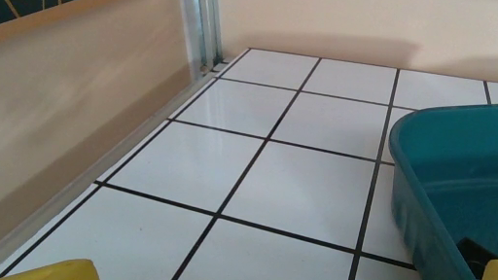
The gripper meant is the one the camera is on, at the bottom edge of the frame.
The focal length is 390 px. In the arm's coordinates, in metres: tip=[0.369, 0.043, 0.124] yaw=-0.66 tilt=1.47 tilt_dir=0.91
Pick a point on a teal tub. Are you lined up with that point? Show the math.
Teal tub: pixel (480, 186)
Spot straight below the gripper: below the picture
Gap right in the picture ≈ 0.148 m
Gap up in the picture ≈ 0.164 m
Picture right, in the arm's axes = (cos(yaw), sin(yaw)) = (cos(-0.66), sin(-0.66)) = (0.790, -0.613)
Picture up, in the arm's axes = (-sin(yaw), cos(yaw)) = (0.613, 0.790)
Move = gap right × picture right + gap up × picture up = 0.148 × (0.790, -0.613) + 0.164 × (0.613, 0.790) = (0.217, 0.039) m
Target = tip + move = (0.369, 0.043) + (0.217, 0.039) = (0.586, 0.082) m
Length of the move = √(0.217² + 0.039²) = 0.220 m
Lined up (within 0.02 m)? 0.220 ≥ 0.02, so no
